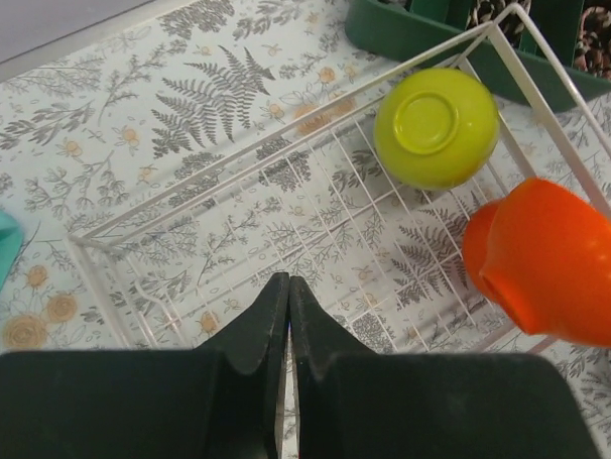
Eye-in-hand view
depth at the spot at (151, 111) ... 41cm.
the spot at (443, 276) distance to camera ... 43cm.
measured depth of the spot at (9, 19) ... 38cm.
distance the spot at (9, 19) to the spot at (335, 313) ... 43cm.
